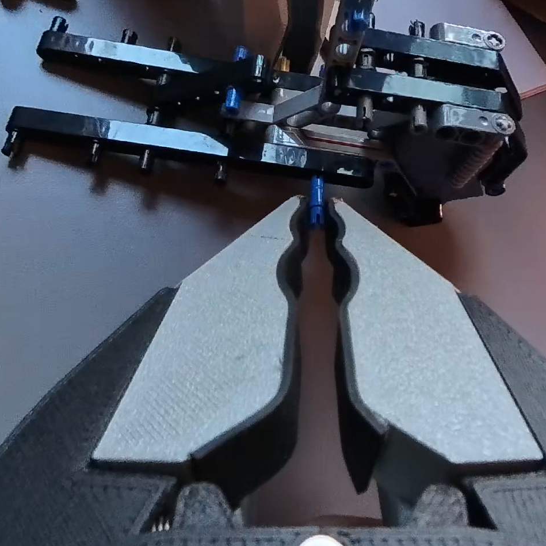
Question: Looking at this photo, would you say the surface at (473, 240) is nearer to the camera than the surface at (27, 247)? (yes/no)
Answer: No

Question: What's the camera depth reading for the surface at (209, 172) in millimetres?
Answer: 170 mm

Question: How far does the surface at (102, 45) lie from the point of view of this shot in millimetres?
Answer: 162 mm

Question: The surface at (27, 247) and the surface at (473, 240): distance in millimetres?
Answer: 166 mm

